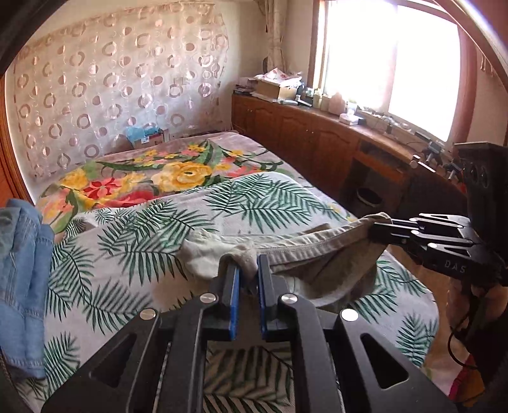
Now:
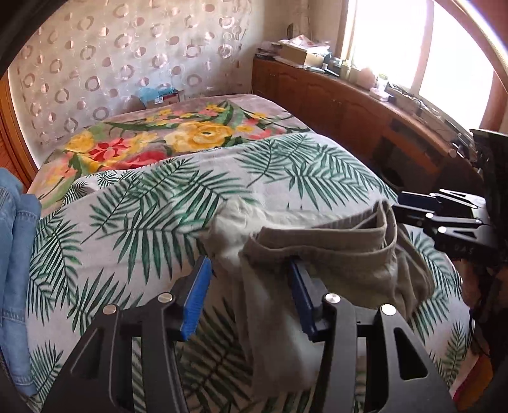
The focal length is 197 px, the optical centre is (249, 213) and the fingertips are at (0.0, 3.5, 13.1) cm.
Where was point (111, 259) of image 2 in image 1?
[116, 271]
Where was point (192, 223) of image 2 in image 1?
[172, 246]
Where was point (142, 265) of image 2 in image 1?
[139, 274]
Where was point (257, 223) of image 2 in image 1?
[214, 244]
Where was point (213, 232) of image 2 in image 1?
[182, 250]
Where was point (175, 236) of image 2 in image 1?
[161, 255]
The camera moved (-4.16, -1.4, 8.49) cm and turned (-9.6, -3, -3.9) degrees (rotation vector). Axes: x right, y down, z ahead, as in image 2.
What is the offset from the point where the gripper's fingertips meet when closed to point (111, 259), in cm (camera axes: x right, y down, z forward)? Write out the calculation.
Match in image 1: (116, 271)
Lens distortion: too large to triangulate
Estimated depth ≈ 15.2 cm
Right of the camera ≈ -13.3 cm
Down from the camera ≈ 4.4 cm
From the fingertips = (right, down, depth) - fingertips = (-13.3, 4.4, 15.2) - (0.0, 3.5, 13.1) = (-13.3, 0.9, 2.1) cm
Would closing now pinch that exact spot? no
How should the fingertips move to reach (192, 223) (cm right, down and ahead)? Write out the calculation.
Match in image 1: (172, 246)
Lens distortion: too large to triangulate
Estimated depth ≈ 18.7 cm
Right of the camera = (x - centre x) × depth / focal length = (192 - 249) × 18.7 / 197 = -5.4 cm
Down from the camera = (y - centre y) × depth / focal length = (223 - 213) × 18.7 / 197 = 0.9 cm
From the fingertips = (right, down, depth) - fingertips = (-5.4, 0.9, 18.7) - (0.0, 3.5, 13.1) = (-5.4, -2.6, 5.6) cm
Would closing now pinch that exact spot? no
